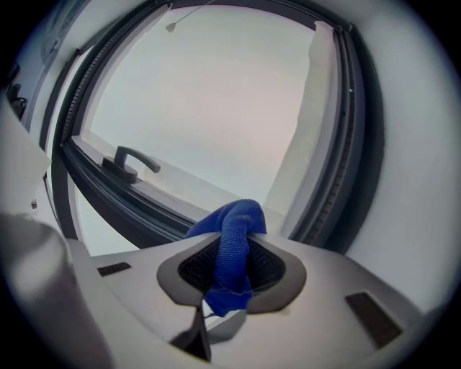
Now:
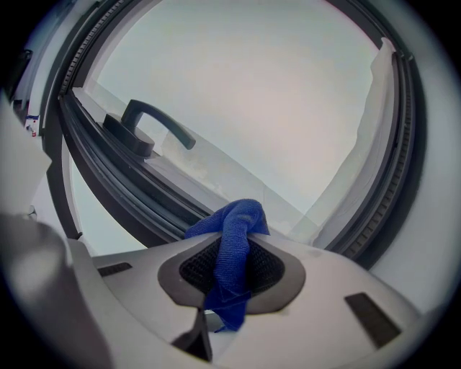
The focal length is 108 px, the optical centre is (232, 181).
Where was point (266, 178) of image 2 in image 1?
[216, 181]
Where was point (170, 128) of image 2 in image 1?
[143, 162]
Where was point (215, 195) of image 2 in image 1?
[184, 203]
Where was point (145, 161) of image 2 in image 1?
[133, 185]
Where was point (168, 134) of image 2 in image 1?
[146, 165]
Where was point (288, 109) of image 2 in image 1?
[220, 126]
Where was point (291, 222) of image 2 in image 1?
hidden
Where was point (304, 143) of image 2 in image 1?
[239, 146]
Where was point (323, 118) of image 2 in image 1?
[253, 121]
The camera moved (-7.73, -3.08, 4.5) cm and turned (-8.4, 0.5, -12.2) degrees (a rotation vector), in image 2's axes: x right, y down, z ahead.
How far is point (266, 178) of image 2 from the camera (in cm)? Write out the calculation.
In image 1: (216, 181)
Lens distortion: small
Corrected for the turn = (216, 181) rotated by (8.4, -0.5, 12.2) degrees = (217, 162)
Shift in x = 217 - 266 = -49 px
Pixels from centre = 217 - 232 = -15 px
Depth = (focal length * move right - pixels from centre * move ahead) / shift = (108 * (-7.73) - (-15) * 4.5) / (-49) = (-834.84 - (-67.5)) / (-49) = -767.34 / (-49) = 15.7 cm
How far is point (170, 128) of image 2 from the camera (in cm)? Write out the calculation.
In image 1: (143, 162)
Lens distortion: too large to triangulate
Estimated depth ≈ 10.8 cm
